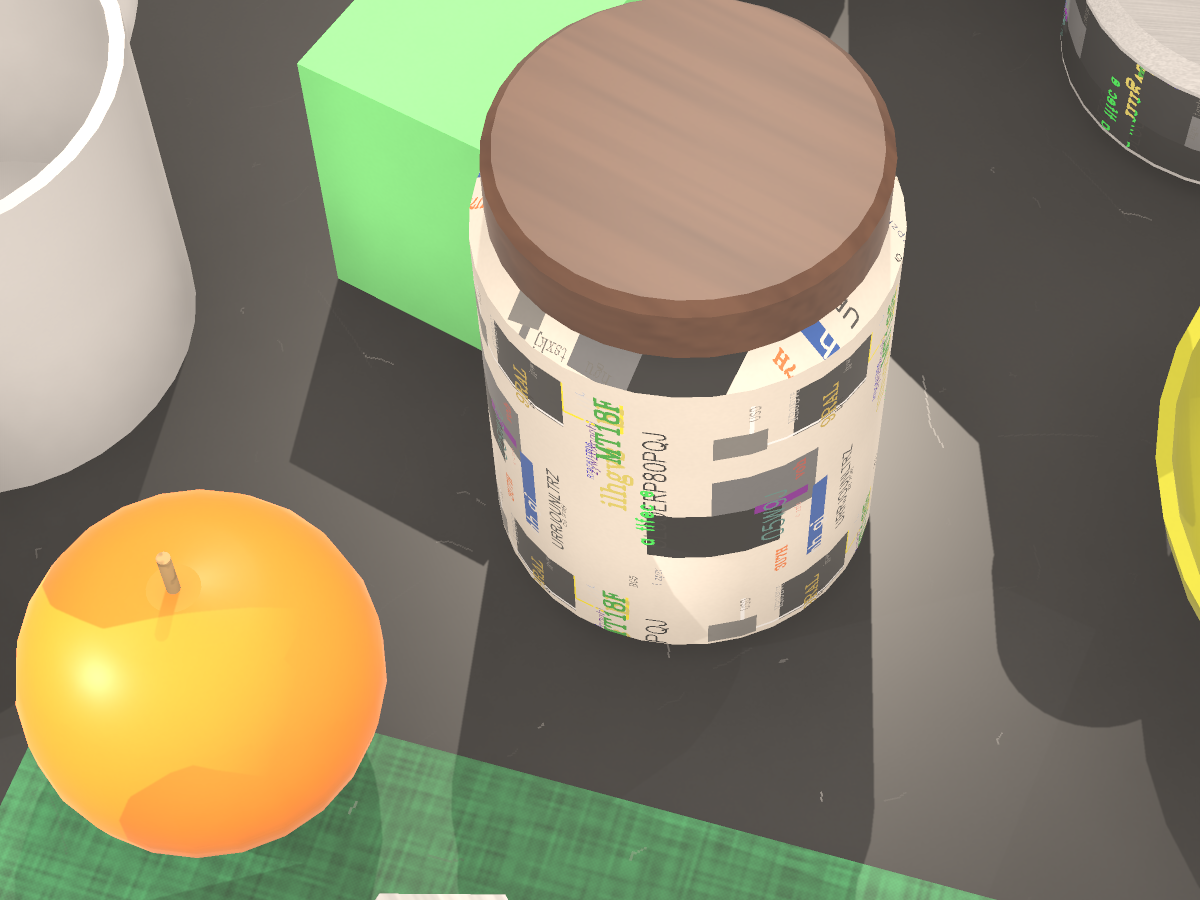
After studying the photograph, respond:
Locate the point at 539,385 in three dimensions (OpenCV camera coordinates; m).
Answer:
(-0.010, -0.011, 0.411)

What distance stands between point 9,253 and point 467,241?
0.092 metres

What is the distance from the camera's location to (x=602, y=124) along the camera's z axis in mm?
402

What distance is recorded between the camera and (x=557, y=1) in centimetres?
47.5

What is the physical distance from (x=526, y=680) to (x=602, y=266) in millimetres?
114

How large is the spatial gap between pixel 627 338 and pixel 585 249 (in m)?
0.016

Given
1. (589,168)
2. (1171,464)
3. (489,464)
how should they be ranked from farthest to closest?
1. (489,464)
2. (1171,464)
3. (589,168)

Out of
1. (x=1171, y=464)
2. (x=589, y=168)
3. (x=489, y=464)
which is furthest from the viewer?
(x=489, y=464)

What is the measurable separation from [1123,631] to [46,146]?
10.06 inches

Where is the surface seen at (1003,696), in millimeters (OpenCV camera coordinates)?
(78, 48, 466)

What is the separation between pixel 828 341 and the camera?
1.312ft

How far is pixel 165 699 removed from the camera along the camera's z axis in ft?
1.333

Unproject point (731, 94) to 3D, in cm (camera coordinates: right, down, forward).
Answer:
(2.2, -6.0, 40.5)

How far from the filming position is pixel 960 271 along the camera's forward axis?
0.523 m

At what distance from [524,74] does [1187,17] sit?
0.176 metres

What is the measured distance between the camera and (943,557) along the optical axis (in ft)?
1.587

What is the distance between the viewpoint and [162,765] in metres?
0.408

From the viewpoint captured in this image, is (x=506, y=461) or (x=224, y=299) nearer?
(x=506, y=461)

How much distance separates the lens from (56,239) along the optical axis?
44.8 cm

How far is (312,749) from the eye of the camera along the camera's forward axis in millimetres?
417

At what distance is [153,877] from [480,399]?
122 mm

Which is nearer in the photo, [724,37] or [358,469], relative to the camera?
[724,37]
